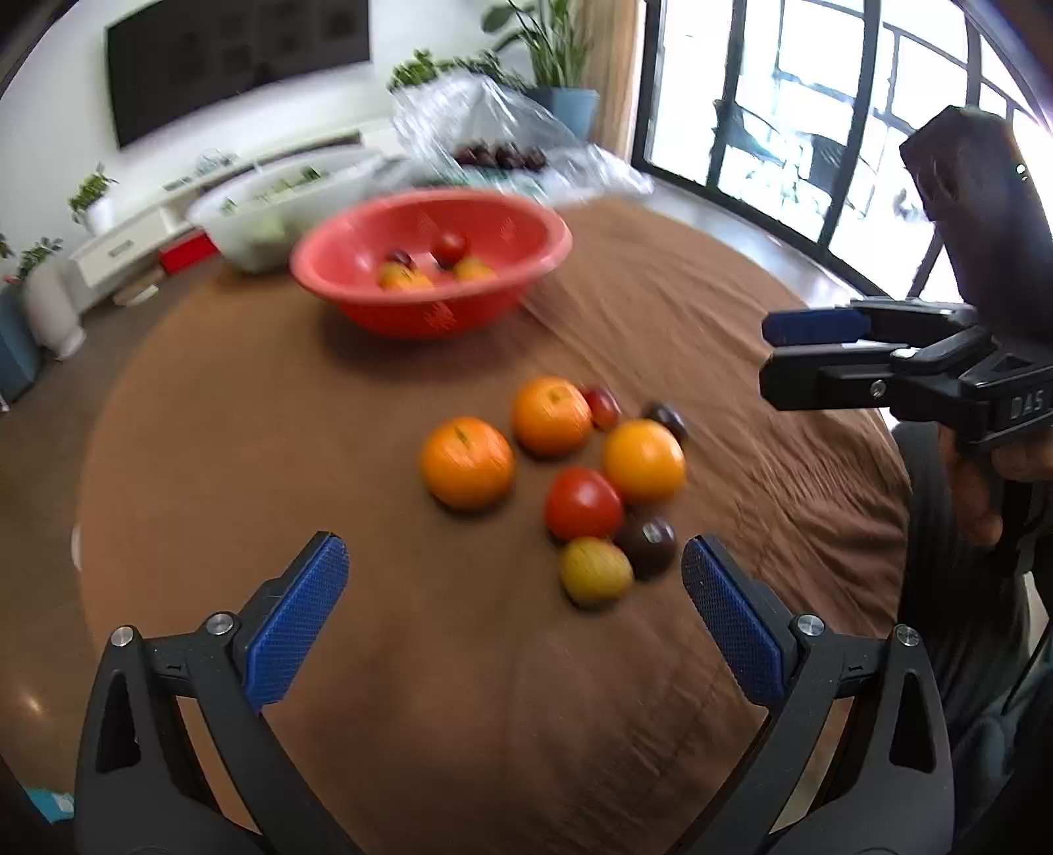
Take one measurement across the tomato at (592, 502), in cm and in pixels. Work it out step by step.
True span ≈ 3.4 cm
Opposite edges: (544, 507), (621, 500)
Span in the image = sqrt((621 - 544)^2 + (507 - 500)^2) = 77 px
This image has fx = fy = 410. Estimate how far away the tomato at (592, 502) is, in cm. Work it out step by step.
Depth = focal length * true span / span in the image = 410 * 3.4 / 77 = 18.1 cm
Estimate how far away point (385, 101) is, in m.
1.594
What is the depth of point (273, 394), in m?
0.239
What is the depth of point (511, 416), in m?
0.231
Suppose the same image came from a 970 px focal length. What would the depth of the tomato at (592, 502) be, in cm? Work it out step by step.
Depth = focal length * true span / span in the image = 970 * 3.4 / 77 = 42.8 cm
